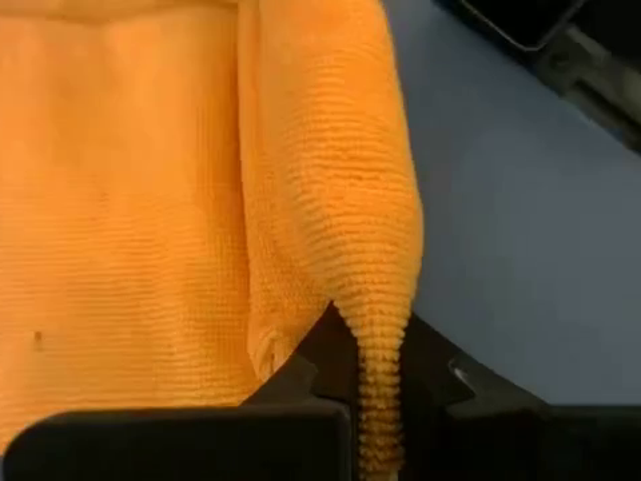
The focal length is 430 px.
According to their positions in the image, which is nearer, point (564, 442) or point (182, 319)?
point (564, 442)

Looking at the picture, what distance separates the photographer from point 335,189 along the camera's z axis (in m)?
0.093

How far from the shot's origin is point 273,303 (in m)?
0.120

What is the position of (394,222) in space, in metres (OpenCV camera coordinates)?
(0.016, -0.004, 0.092)

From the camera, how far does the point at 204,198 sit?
0.150 meters

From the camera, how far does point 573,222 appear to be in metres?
0.146

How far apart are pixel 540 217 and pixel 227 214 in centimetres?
10.6

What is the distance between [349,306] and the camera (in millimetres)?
85

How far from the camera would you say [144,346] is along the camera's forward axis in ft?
0.438

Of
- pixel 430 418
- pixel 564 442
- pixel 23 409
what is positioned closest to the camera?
pixel 564 442

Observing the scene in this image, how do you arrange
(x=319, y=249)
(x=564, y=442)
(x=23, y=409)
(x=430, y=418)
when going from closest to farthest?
(x=564, y=442) → (x=430, y=418) → (x=319, y=249) → (x=23, y=409)

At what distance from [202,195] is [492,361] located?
11.1cm

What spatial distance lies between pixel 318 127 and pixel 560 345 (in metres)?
0.107

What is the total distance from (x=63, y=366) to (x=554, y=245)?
16.2 cm

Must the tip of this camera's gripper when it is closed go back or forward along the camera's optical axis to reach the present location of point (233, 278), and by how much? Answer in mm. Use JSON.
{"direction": "forward", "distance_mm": 32}

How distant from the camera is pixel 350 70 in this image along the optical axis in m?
0.103

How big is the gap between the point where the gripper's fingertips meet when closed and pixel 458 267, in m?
0.046

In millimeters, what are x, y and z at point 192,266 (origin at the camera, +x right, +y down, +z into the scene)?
(-41, 9, 141)

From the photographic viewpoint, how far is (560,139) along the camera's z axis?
0.500 ft

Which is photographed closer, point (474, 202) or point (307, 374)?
point (307, 374)

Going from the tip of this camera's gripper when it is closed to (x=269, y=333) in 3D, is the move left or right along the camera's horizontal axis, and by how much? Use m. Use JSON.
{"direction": "left", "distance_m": 0.026}

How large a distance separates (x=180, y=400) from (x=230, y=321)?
2.7 centimetres

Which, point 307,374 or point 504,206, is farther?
point 504,206

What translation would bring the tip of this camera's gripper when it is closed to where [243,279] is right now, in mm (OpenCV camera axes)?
(-37, -7, 32)

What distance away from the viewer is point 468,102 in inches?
5.91

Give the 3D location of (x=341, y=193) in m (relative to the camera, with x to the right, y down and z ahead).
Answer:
(0.004, -0.010, 0.093)

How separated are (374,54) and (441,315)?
0.265 ft
